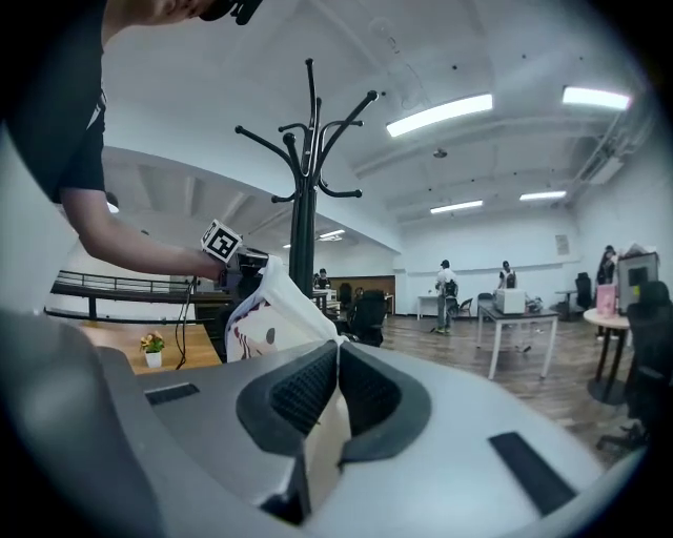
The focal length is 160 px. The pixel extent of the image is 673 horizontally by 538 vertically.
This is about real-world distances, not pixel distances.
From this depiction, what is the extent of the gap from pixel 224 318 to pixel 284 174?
1792mm

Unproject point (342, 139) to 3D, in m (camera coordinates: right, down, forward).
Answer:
(0.062, -2.120, 2.219)

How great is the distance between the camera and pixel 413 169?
2766 mm

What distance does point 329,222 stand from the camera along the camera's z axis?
251.0 centimetres

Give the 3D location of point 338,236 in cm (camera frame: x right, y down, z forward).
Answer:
(-1.6, -105.2, 554.5)

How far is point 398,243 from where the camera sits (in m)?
4.57

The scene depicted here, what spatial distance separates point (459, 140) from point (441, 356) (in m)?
3.38

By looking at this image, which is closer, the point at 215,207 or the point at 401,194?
the point at 401,194

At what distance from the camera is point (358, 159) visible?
2.68m

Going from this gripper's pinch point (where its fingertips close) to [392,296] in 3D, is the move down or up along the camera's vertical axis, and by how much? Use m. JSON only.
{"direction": "down", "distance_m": 0.955}

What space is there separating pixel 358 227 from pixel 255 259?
2748 millimetres

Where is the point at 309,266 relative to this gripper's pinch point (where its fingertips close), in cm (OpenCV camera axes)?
(-4.9, -5.3, 20.0)

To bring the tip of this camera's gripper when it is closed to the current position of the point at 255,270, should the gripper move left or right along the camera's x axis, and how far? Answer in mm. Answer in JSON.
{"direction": "left", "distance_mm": 218}

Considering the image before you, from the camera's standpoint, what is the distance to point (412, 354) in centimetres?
214.4

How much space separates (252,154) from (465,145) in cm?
329.1

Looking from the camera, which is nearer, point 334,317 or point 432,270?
point 334,317

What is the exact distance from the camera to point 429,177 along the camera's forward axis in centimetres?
290.2

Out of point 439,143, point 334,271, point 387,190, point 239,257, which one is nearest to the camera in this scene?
point 239,257

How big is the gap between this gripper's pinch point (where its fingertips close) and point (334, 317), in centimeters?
256.4

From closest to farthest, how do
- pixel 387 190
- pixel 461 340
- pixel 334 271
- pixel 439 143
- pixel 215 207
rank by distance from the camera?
1. pixel 439 143
2. pixel 461 340
3. pixel 387 190
4. pixel 215 207
5. pixel 334 271

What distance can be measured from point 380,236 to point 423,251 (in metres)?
1.83

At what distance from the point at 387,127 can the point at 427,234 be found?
3.85 metres

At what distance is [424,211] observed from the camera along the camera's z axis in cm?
416.0

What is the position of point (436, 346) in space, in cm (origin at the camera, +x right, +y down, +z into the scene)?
(171.3, 139.0, 233.5)

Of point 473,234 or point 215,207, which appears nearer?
point 473,234

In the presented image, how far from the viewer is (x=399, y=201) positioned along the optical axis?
3963 millimetres

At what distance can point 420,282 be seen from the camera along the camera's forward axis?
15.014 ft
